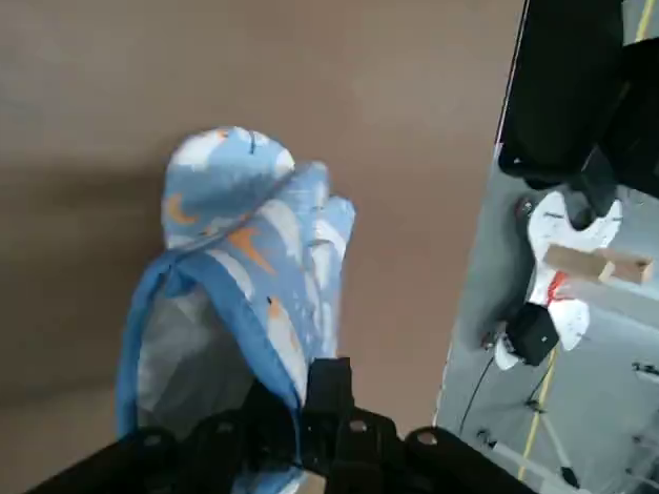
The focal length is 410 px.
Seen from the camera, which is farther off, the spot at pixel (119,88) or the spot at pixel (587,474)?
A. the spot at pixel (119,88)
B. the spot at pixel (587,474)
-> B
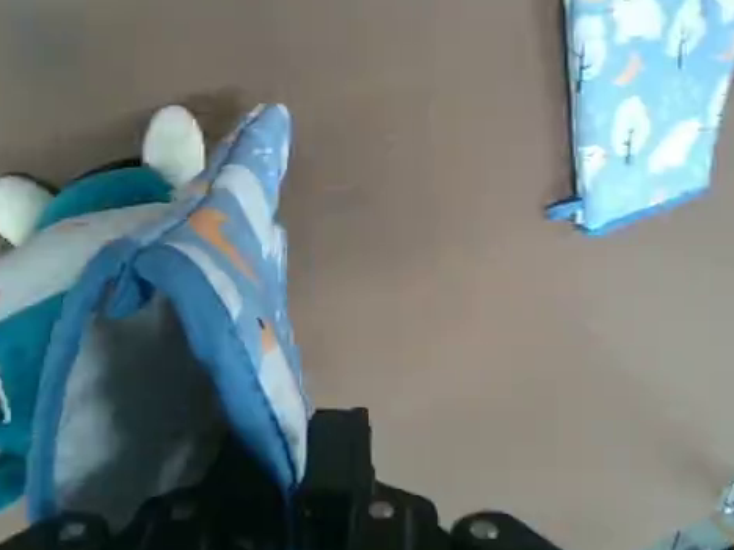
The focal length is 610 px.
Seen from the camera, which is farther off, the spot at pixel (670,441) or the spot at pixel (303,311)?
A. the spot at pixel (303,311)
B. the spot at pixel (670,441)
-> B
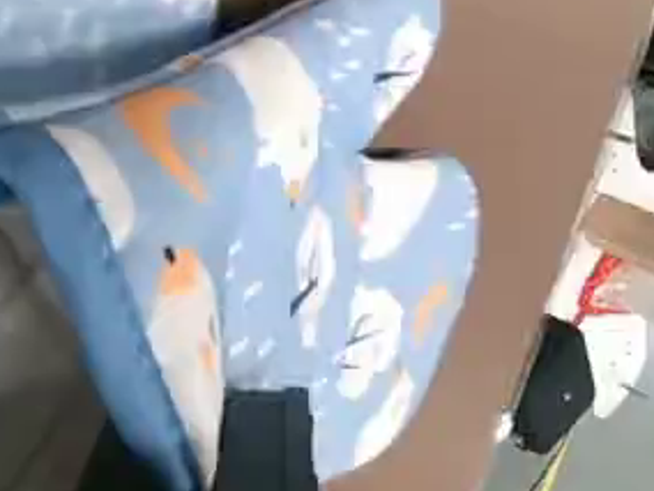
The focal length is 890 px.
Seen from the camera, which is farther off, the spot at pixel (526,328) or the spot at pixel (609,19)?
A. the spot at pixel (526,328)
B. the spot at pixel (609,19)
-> A
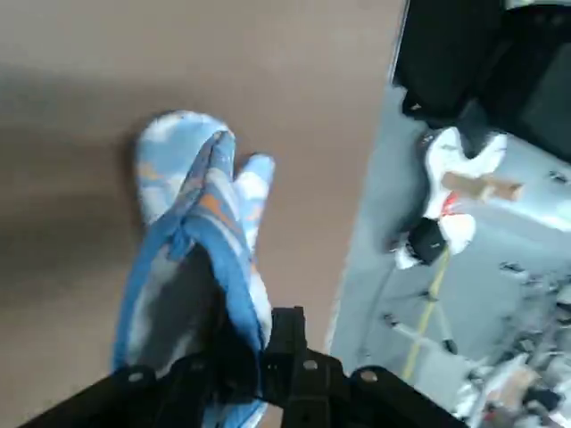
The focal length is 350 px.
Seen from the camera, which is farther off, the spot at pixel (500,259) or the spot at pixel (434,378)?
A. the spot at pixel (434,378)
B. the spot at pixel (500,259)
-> B
